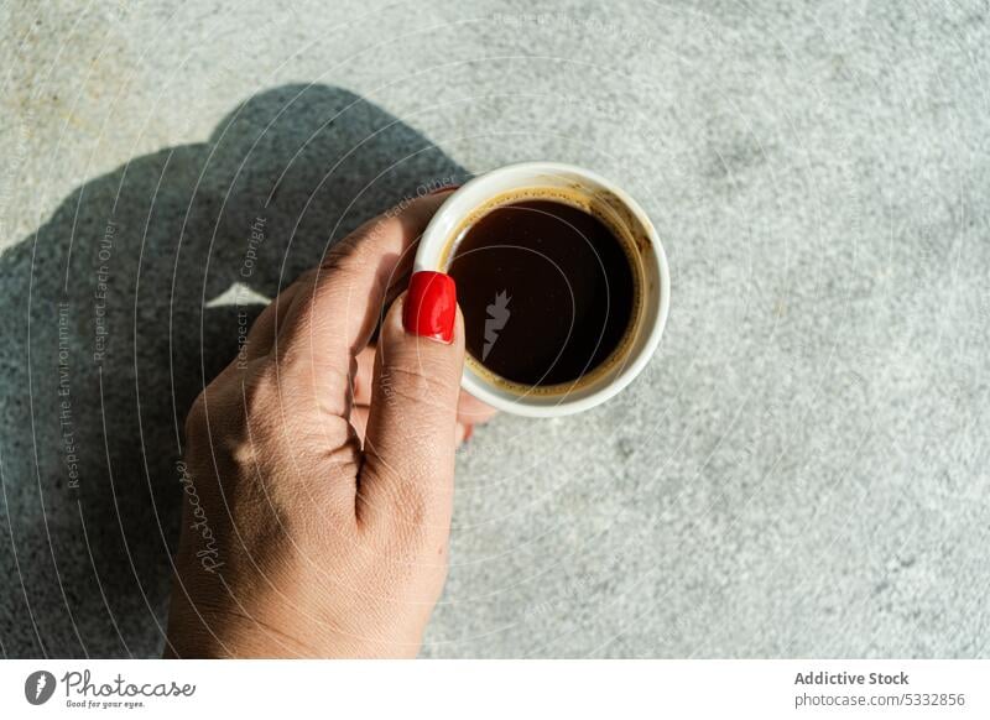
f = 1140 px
- What is the true 3D distance from the coffee cup at [551, 286] to the white ceramic cup at [642, 271]?
- 0.025 meters
- What is the true 3D distance from point [551, 376] to point [454, 594]?
- 0.074 meters
- What is the true 3D distance from point [908, 103] to point [748, 233]?
- 0.060 meters
- From this vantage point, how far off is point [551, 376]?
- 0.294 meters
- Tell me if the white ceramic cup at [642, 271] is beyond 0.2 meters from the camera.
- yes
